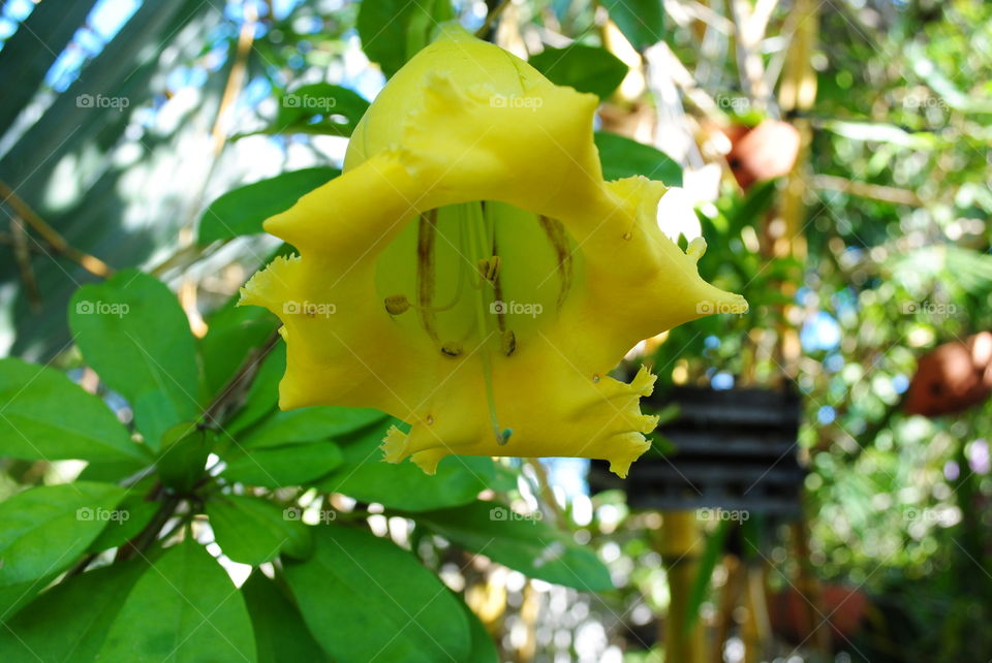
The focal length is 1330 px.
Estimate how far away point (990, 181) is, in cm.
240.5
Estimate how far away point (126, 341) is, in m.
1.33
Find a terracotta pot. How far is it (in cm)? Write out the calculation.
Location: (834, 607)
Endpoints: (770, 617), (867, 608)
Size in pixels = √((867 - 770)² + (617 - 608)²) = 97 px
Physical size ≈ 17.1 cm
Depth = focal length × physical size / size in pixels = 1330 × 17.1 / 97 = 234.5 cm
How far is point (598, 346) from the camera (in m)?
1.05
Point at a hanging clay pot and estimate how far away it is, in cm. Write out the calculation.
Location: (762, 151)
Endpoints: (729, 164), (798, 135)
Size in pixels = √((798 - 729)² + (164 - 135)²) = 75 px
Physical size ≈ 10.3 cm
Depth = focal length × physical size / size in pixels = 1330 × 10.3 / 75 = 182.7 cm
